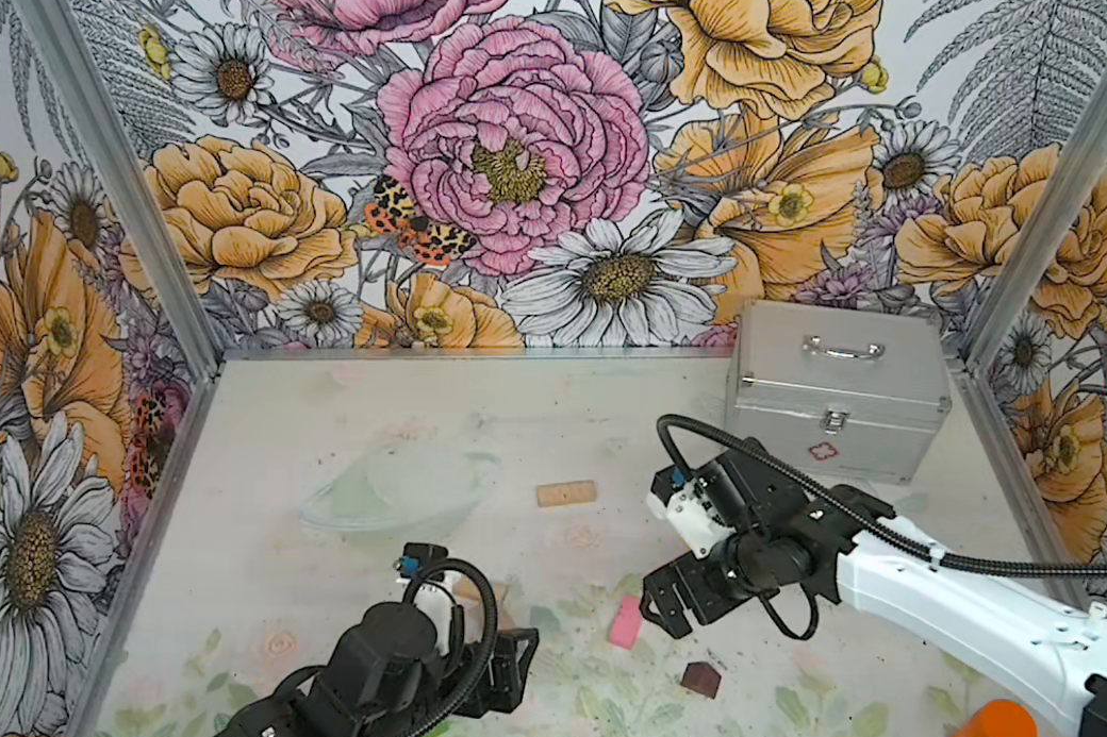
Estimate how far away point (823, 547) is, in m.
0.59
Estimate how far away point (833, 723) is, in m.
0.88
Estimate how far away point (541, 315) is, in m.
1.23
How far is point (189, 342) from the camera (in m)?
1.23
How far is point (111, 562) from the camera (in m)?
1.02
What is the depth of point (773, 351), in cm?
103.4
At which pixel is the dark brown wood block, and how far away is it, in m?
(699, 675), 0.895 m
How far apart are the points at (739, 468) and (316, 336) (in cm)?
81.2
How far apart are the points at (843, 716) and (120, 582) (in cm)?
90.0
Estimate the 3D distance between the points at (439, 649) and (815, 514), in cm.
30.1
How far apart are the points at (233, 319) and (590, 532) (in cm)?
64.5
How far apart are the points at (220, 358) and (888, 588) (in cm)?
106.2
